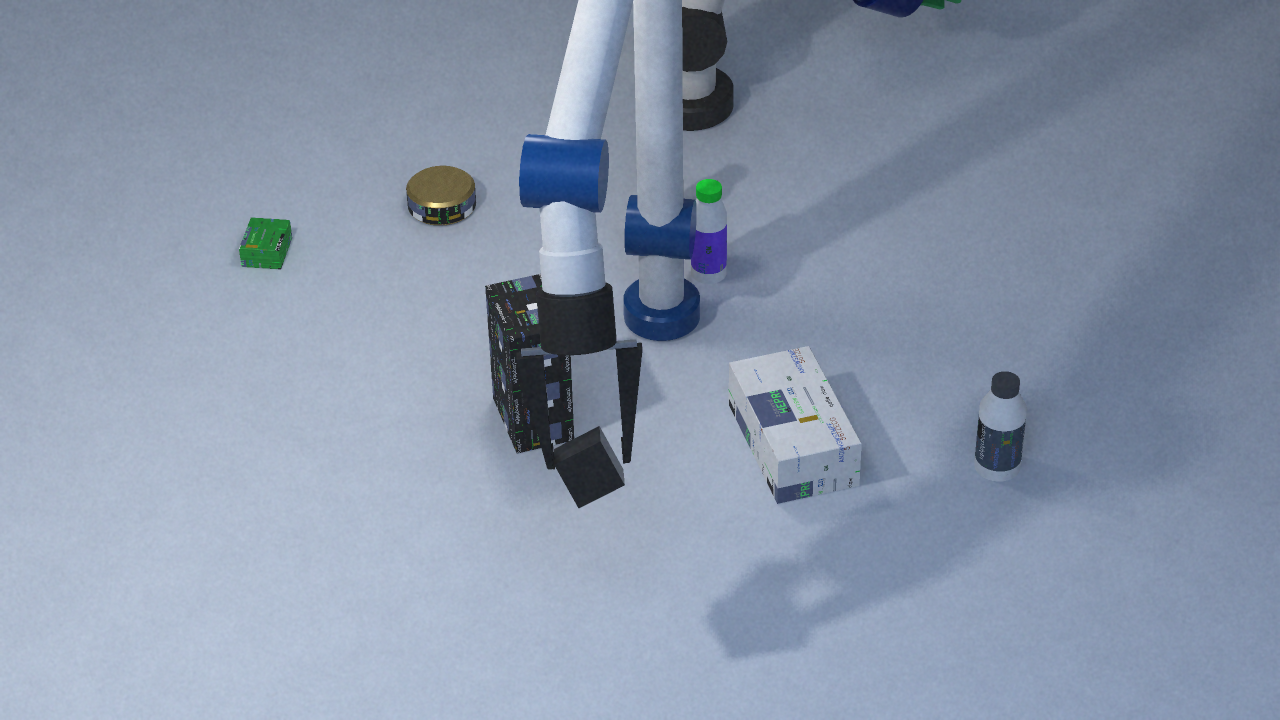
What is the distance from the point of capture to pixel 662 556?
2.750 metres

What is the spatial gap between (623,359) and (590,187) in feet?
0.584

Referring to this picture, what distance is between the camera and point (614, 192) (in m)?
3.236

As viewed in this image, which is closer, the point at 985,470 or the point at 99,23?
the point at 985,470

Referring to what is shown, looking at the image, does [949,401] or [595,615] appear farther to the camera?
[949,401]

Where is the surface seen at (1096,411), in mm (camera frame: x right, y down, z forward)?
(513, 58, 2913)

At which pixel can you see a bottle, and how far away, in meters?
(1001, 429), 2.779 meters

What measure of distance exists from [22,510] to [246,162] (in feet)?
2.150

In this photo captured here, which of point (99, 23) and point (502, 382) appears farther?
point (99, 23)

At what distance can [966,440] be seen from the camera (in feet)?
9.449

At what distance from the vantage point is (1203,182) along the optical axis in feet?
10.605

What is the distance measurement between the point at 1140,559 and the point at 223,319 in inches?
43.38

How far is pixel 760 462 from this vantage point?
2842 mm

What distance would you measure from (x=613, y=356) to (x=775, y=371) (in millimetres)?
219

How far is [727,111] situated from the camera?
334.0 centimetres

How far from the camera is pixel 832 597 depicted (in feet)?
8.861

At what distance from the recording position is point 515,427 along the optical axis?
284.9 centimetres

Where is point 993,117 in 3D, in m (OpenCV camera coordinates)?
(0.456, -0.313, 3.345)

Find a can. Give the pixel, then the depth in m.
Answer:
(441, 195), 3.179 m
